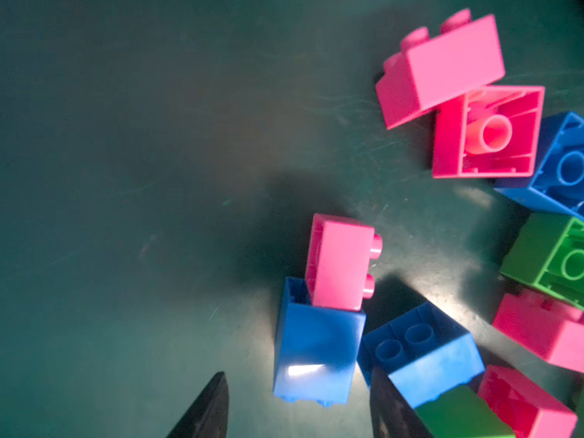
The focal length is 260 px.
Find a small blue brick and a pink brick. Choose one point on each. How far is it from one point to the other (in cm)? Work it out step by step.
Small blue brick: at (317, 354), depth: about 10.6 cm
Pink brick: at (340, 263), depth: about 10.1 cm
Offset across the image: about 3.7 cm
Depth offset = 10.6 - 10.1 = 0.5 cm
Straight-line distance = sqrt(offset across the image^2 + depth offset^2) = sqrt(3.7^2 + 0.5^2) = 3.7 cm
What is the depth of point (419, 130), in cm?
12.2
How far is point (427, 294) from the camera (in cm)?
13.6
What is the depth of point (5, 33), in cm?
10.5
